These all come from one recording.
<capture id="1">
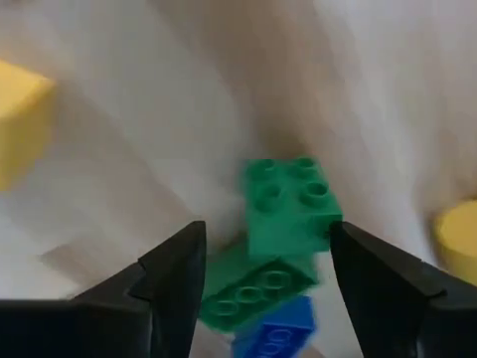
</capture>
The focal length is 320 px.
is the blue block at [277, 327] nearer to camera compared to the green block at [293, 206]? No.
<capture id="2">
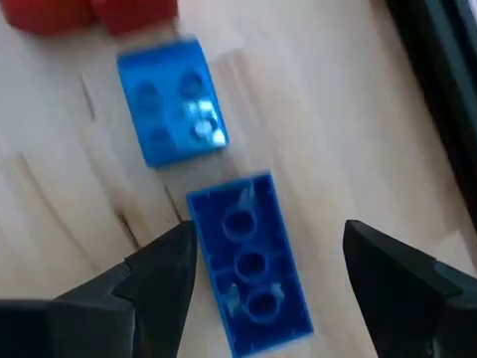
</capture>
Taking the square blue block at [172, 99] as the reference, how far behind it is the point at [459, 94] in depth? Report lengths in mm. 21 mm.
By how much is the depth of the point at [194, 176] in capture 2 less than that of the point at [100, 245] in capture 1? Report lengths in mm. 28 mm.
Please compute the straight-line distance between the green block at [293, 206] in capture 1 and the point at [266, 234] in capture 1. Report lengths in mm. 14 mm.
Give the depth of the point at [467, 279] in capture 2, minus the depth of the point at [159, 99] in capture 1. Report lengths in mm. -50 mm.
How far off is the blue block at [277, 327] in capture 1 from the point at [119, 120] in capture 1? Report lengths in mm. 127 mm.
